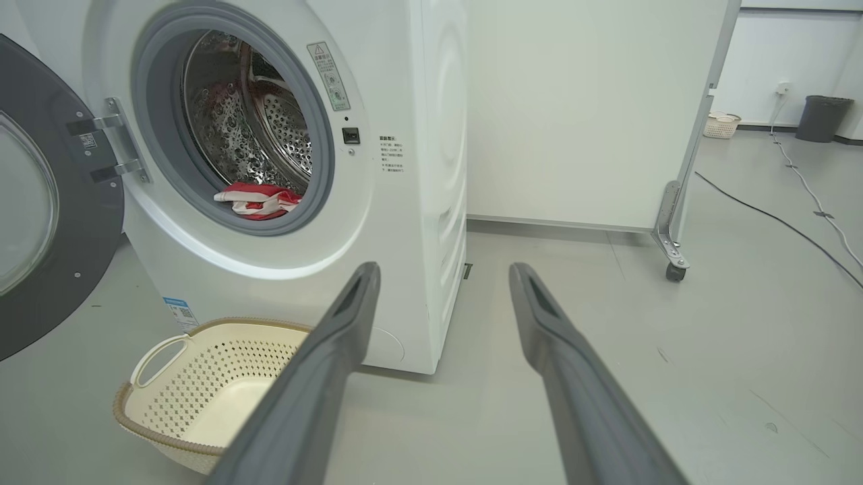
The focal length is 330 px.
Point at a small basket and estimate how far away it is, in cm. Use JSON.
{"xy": [187, 409], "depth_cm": 57.1}
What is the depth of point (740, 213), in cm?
127.0
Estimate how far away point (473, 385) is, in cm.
64.9
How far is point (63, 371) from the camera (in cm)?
70.5
